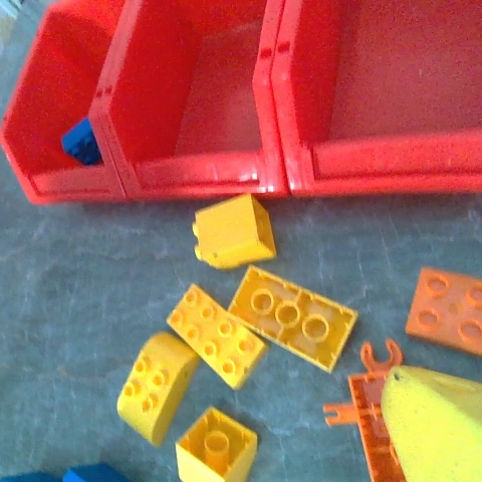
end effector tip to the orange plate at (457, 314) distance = 14.3 cm
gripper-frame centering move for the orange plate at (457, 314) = right: 12.0 cm, then down: 3.3 cm
